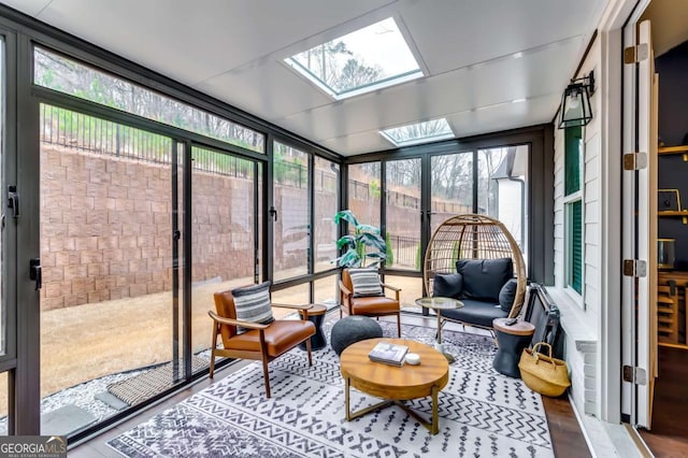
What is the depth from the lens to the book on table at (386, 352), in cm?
228.3
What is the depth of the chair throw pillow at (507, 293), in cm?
333.4
